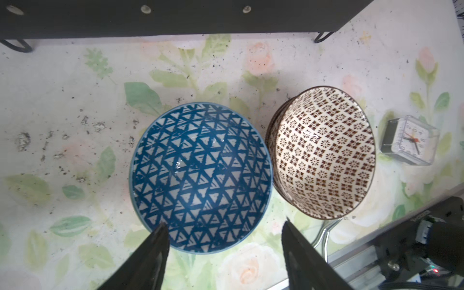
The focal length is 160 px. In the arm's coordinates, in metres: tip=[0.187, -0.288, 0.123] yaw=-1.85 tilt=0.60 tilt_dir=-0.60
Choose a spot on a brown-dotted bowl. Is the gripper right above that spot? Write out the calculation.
Brown-dotted bowl: at (324, 153)
Spot straight below the gripper: (208, 199)
Offset right in the image ~ 0.143 m
Offset up in the image ~ 0.044 m
Image right, in the arm's axes = (cos(yaw), sin(yaw)) = (cos(-1.85), sin(-1.85)) = (-0.276, -0.961)
Image up, in the arm's axes = (-sin(yaw), cos(yaw)) = (0.961, -0.276)
Move = offset right * image right + offset up * image up = 0.143 * (-0.276, -0.961) + 0.044 * (0.961, -0.276) = (0.003, -0.150) m
New position = tip + move = (0.187, -0.288) + (0.003, -0.150) = (0.190, -0.438) m
Length of the move = sqrt(0.003**2 + (-0.150)**2) = 0.150 m
Lined up (within 0.02 m)? 0.150 >= 0.02, so no
